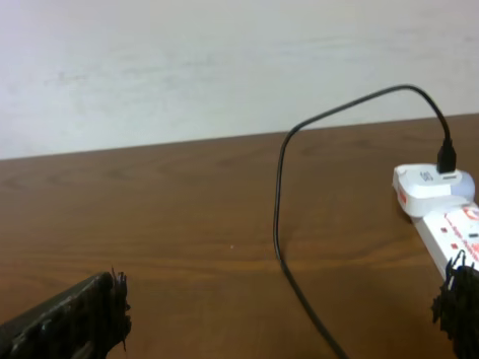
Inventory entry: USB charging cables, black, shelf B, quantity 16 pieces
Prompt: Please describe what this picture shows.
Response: A black cable is plugged into a white device at the right side of a brown wooden surface, with a pale wall behind it and dark gripper parts at the lower corners.

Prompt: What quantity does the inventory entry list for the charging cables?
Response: The entry lists 16 pieces.

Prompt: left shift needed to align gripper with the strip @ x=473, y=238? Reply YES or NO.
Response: NO

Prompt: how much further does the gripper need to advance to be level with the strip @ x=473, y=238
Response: Roughly 182mm ahead of the tips.

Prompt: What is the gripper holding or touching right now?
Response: The gripper doesn't appear to be holding or touching anything.

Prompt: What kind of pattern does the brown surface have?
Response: Wood grain

